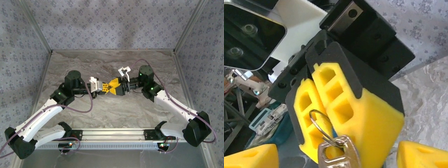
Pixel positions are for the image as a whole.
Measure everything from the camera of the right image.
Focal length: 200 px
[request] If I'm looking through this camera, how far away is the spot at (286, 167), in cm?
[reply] 70.7
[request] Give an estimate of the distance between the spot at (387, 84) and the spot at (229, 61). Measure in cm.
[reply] 9.7
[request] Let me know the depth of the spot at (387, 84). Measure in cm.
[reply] 12.2
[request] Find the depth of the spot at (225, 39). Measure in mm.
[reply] 105
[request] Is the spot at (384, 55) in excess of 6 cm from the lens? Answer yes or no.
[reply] yes
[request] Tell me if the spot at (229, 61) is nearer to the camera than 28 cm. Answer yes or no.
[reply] yes
